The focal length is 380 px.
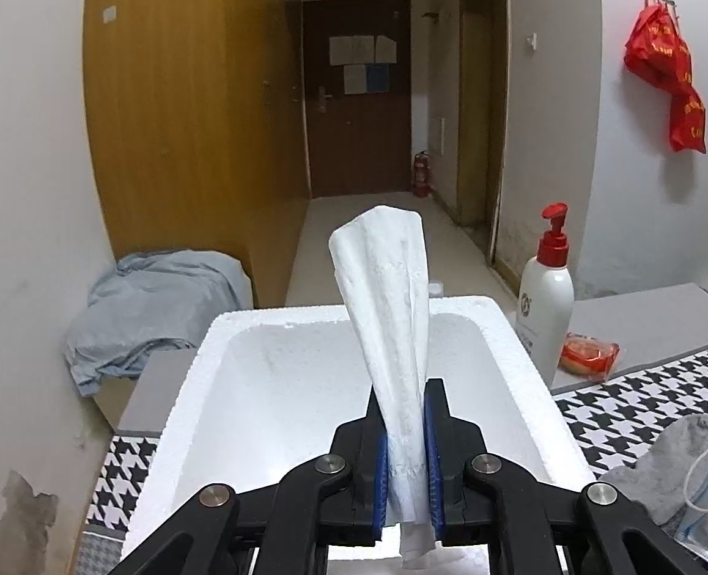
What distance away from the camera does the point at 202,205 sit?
1.254 m

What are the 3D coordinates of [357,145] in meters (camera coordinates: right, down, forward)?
(0.013, -1.421, 3.600)

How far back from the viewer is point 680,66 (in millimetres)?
786

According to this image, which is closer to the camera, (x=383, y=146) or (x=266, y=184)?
(x=266, y=184)

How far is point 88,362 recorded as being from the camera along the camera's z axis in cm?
92.7

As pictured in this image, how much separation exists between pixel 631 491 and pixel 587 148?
4.355 feet

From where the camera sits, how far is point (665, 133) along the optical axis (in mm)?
1027

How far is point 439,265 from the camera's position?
91.65 inches

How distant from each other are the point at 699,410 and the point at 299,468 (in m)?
0.452

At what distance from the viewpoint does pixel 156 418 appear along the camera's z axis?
36.9cm

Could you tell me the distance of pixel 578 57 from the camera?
105.9cm

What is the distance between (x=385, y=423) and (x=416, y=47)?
3.886 metres

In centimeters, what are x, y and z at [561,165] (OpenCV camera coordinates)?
(85.6, -52.2, 134.9)

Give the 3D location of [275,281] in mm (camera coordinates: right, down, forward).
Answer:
(-391, -30, 1844)

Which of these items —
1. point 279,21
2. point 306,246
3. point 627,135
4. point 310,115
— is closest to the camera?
point 627,135

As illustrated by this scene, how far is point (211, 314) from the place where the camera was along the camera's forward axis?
1.117 meters

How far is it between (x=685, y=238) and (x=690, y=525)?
173.7cm

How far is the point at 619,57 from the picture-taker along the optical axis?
90.5 cm

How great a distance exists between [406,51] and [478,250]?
2.196m

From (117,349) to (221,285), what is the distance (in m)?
0.416

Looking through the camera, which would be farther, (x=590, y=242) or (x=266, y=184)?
(x=266, y=184)

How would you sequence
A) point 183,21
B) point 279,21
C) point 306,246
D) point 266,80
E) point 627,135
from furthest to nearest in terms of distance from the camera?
point 306,246 > point 279,21 > point 266,80 > point 627,135 > point 183,21
